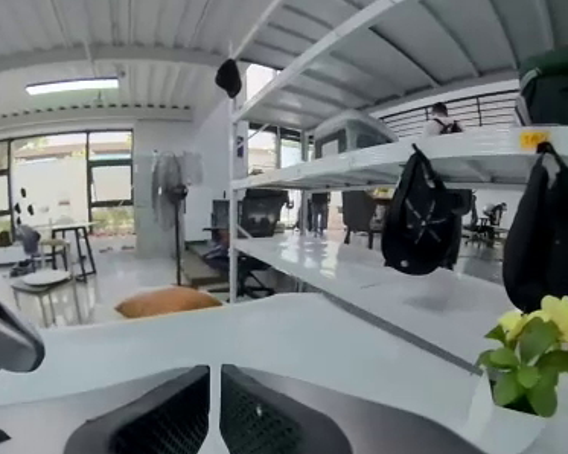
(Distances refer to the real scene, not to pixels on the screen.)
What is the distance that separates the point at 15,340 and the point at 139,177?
13.362 ft

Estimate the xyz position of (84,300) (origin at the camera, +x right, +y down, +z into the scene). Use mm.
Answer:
(-1943, 716, 1634)

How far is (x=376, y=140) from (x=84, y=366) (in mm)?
1099

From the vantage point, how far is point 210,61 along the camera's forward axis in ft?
7.977

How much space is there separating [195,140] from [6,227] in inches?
152.43

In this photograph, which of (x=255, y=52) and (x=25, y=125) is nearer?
(x=255, y=52)

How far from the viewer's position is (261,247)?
1.209 meters

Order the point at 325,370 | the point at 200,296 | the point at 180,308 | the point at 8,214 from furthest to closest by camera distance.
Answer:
the point at 8,214 > the point at 200,296 > the point at 180,308 > the point at 325,370

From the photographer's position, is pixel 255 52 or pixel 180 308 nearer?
pixel 180 308

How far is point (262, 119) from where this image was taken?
4.558ft

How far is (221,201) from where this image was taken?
13.567ft

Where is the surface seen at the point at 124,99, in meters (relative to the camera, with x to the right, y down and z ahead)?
(-2.488, -2.247, 3.013)

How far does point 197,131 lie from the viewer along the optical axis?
400.9 centimetres

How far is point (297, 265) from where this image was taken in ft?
2.957

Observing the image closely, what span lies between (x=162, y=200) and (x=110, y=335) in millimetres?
1956

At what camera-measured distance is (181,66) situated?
2.364 meters

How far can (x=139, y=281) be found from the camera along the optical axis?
2.340 meters

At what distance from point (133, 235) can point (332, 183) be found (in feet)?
11.893

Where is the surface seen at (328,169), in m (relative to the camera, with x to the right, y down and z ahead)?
(0.142, -0.180, 0.751)

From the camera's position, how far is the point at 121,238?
329.3 centimetres

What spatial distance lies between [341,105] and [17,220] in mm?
4866

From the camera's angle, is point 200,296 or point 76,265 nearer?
point 200,296

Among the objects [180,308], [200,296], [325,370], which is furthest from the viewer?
[200,296]
